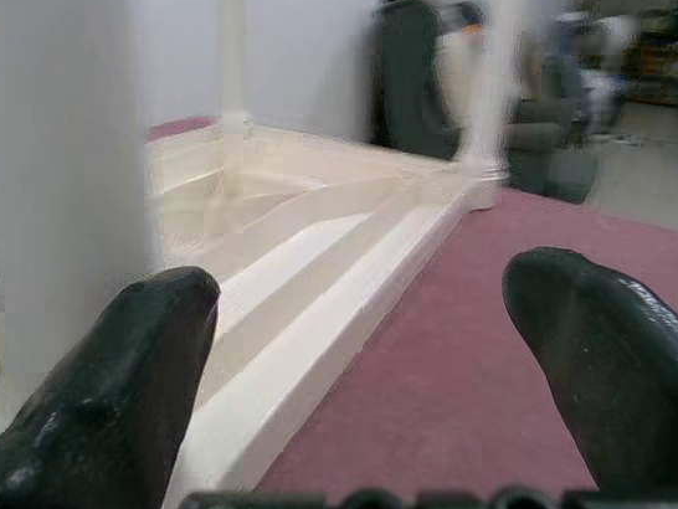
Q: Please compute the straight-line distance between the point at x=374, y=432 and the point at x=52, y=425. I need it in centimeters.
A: Approximately 20.5 centimetres.
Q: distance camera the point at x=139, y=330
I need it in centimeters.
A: Estimated at 6.9 centimetres.
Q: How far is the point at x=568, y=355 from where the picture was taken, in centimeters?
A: That's 8.5 centimetres.
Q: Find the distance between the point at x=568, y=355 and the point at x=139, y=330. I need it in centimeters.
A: About 6.8 centimetres apart.
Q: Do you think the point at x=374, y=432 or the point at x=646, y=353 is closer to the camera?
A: The point at x=646, y=353 sits closer.
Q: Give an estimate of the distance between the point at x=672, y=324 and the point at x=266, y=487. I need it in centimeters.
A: roughly 18.2 centimetres
